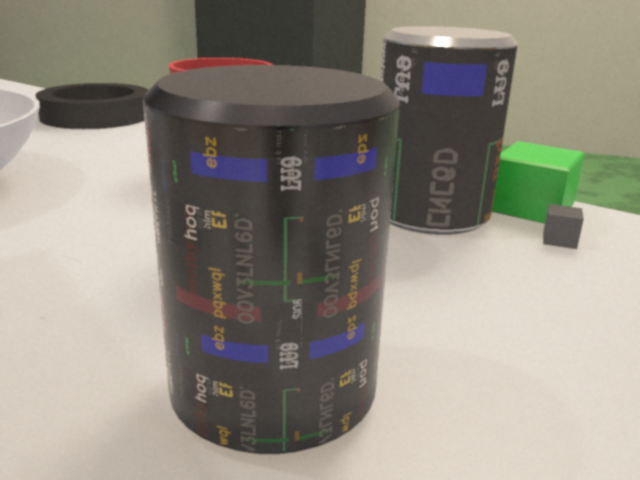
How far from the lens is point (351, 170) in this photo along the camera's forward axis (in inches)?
6.23

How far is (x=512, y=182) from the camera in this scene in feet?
1.244

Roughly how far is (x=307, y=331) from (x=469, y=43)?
20.4cm

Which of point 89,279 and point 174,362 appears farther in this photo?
point 89,279

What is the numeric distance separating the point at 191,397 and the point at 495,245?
21.5cm

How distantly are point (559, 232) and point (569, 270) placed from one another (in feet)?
0.104

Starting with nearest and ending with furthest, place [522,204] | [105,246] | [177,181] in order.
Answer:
[177,181] < [105,246] < [522,204]

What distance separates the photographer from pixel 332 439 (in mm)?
193

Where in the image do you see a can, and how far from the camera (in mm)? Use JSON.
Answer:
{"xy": [271, 248], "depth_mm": 159}

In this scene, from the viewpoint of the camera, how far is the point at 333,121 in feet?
0.493

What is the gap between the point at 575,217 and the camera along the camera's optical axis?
1.111 feet

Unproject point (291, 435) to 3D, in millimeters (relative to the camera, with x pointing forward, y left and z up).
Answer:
(186, 9, -59)

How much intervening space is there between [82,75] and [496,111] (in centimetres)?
369.2

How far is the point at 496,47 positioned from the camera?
1.034 feet

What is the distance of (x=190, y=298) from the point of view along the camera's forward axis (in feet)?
0.568

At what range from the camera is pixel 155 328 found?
25.7 centimetres

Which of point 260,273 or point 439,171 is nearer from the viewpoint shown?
point 260,273

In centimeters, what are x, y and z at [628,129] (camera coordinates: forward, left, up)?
(290.3, -146.5, 52.5)
